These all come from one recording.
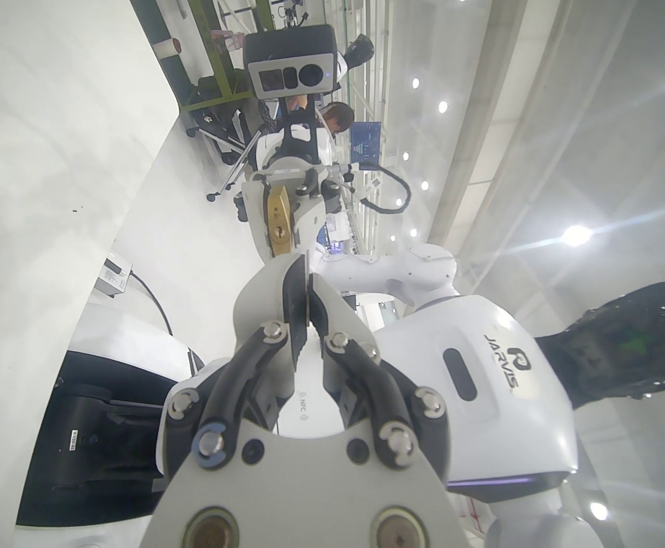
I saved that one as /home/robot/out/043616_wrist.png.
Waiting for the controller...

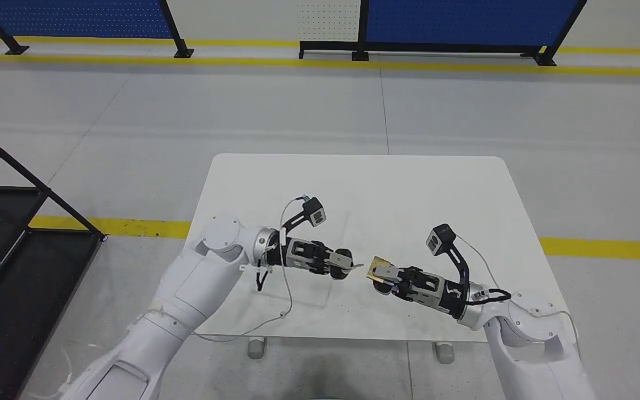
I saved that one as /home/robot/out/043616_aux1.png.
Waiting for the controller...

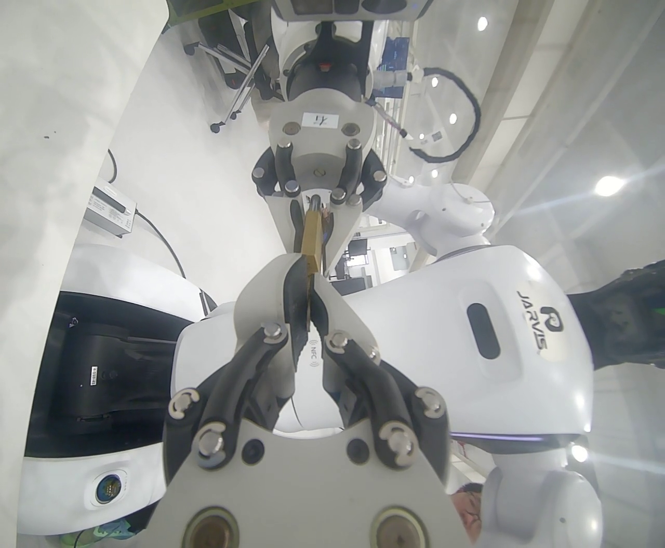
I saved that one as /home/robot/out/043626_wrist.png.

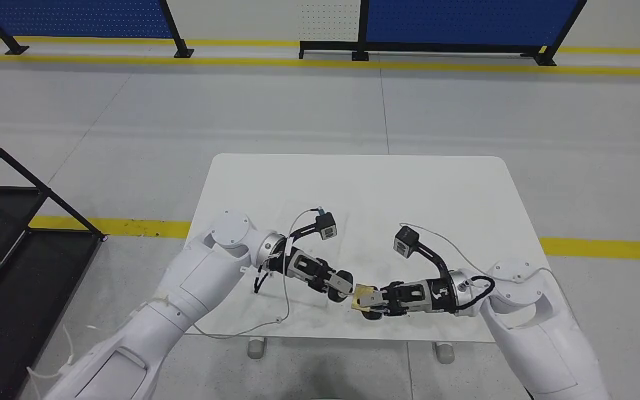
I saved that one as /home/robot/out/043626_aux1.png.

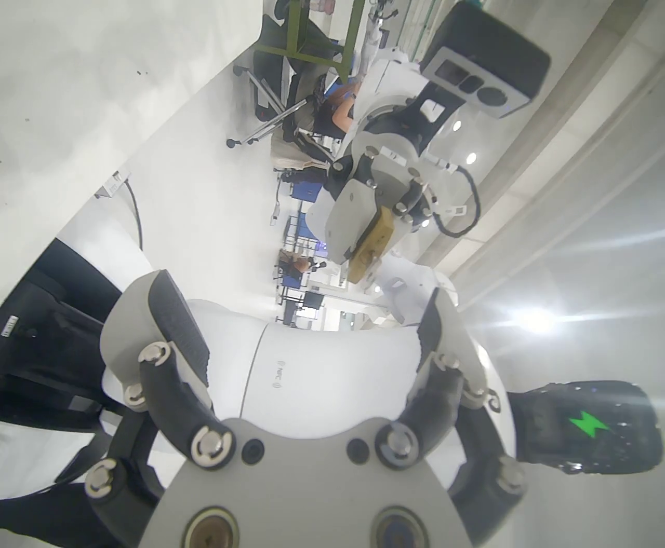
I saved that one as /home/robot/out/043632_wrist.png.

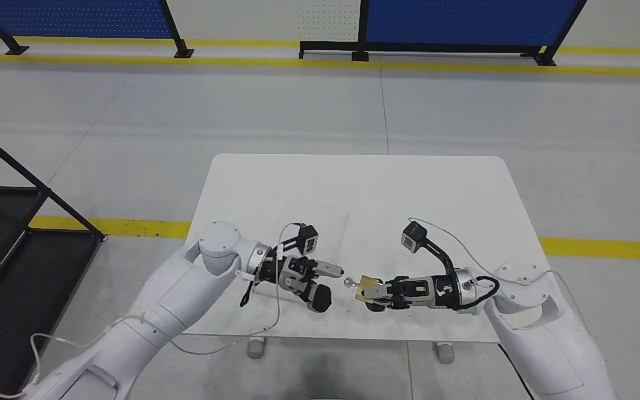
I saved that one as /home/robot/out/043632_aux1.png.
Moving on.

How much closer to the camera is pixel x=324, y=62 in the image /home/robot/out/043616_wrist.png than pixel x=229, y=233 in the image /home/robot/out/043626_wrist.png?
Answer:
172.0 centimeters
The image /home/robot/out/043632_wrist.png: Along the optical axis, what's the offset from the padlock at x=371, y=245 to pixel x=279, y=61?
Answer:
149.8 centimeters
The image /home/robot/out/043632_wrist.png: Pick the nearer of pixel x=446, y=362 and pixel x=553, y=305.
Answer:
Pixel x=446, y=362
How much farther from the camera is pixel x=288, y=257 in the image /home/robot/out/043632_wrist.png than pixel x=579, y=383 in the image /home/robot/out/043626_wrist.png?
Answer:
522.6 centimeters
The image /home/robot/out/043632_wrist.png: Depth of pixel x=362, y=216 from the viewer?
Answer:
15.0 centimeters
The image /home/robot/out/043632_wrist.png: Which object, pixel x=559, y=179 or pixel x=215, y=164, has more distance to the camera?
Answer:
Pixel x=559, y=179
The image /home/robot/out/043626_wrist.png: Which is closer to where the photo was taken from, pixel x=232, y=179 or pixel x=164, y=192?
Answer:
Pixel x=164, y=192
